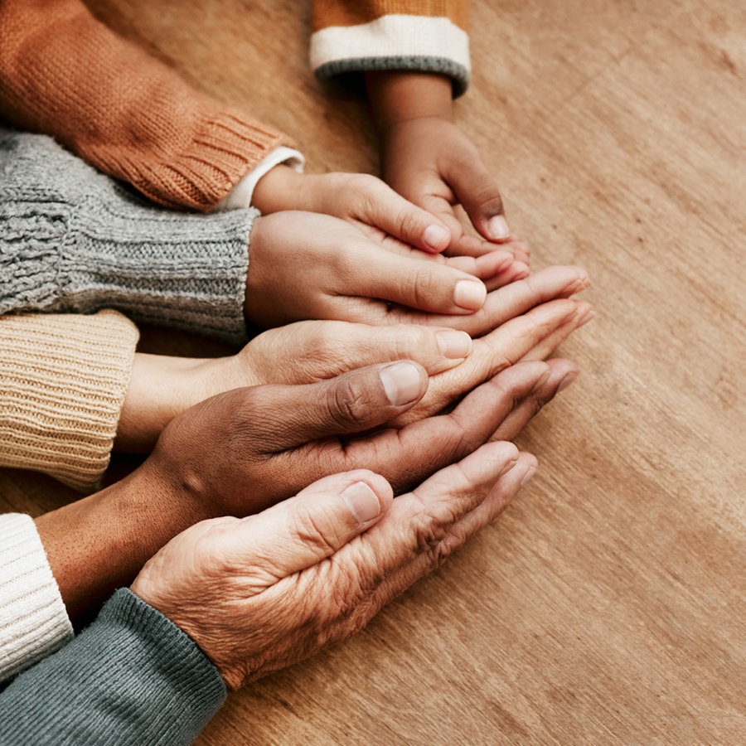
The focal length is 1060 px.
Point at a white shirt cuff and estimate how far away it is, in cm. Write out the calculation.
Position in the image: (257, 173)
Edges: (216, 209), (297, 150)
Apparent size = √((297 − 216)² + (209 − 150)²) = 100 px
Real size ≈ 4.8 cm
Depth = focal length × real size / apparent size = 1060 × 4.8 / 100 = 50.9 cm
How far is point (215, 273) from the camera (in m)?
0.49
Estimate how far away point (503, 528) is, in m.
0.50
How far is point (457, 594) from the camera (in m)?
0.49
